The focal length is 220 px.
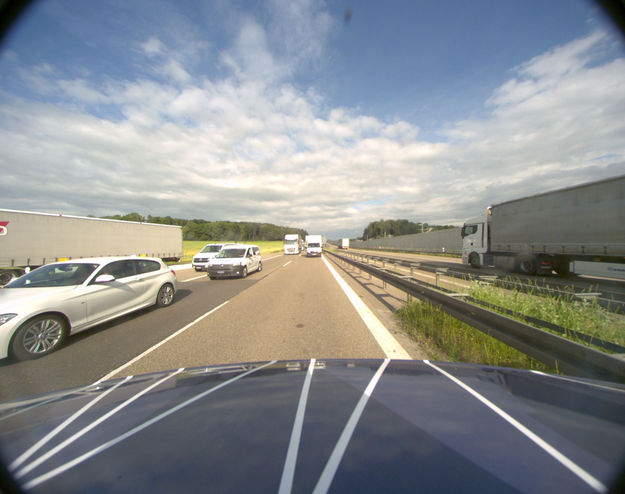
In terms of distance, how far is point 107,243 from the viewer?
16.4 m

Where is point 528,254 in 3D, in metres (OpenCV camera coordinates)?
(10.70, 0.24, 10.95)

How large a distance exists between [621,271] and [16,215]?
94.5ft

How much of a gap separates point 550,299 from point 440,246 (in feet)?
144

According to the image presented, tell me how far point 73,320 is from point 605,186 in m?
15.8

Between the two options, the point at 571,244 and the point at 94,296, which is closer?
the point at 94,296

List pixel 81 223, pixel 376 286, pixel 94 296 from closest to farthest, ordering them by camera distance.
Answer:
pixel 94 296
pixel 376 286
pixel 81 223

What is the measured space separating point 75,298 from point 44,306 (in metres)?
0.42

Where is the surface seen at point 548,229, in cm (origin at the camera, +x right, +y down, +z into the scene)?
(1079, -93, 1009)

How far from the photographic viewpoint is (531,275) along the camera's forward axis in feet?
39.7

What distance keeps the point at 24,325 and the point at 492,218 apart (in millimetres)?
18453

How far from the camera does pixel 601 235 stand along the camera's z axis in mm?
8173

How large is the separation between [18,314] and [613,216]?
1580 centimetres

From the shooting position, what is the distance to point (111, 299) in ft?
14.2

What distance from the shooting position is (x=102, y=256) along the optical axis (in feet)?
52.5

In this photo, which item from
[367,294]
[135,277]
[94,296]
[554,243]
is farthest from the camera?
[554,243]

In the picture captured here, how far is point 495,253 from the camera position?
13079mm

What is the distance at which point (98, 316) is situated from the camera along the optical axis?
411 cm

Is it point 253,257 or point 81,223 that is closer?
point 253,257

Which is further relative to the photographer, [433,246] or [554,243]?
[433,246]

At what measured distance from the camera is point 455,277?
7056mm

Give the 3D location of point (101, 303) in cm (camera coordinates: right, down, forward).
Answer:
(-402, 102, 416)

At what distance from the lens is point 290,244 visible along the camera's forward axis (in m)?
42.3
